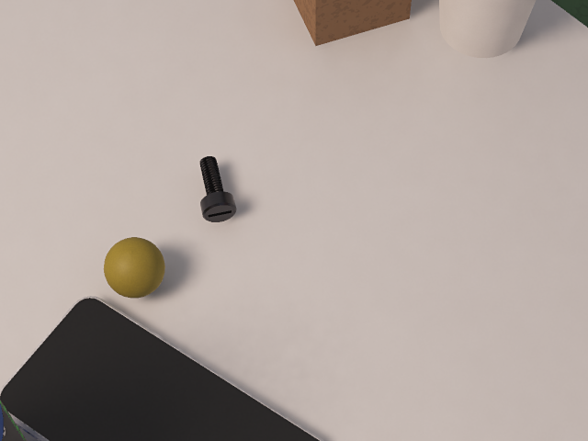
**In this picture, how far from the camera is the bolt @ [215, 197]?**
Roughly 596 mm.

**In this picture, how far from the camera is the ball @ [134, 267]?**
Roughly 561 mm.

**In this picture, how far from the camera is point [81, 393]?**
Roughly 549 mm.

**In this picture, how far from the camera is point [321, 234]?**
Roughly 604 mm.

